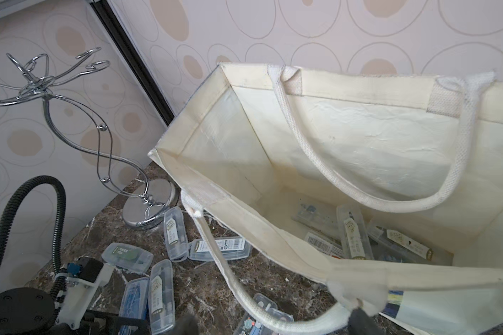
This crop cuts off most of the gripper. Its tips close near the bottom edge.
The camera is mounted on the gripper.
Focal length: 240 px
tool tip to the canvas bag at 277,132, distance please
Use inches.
11.5 inches
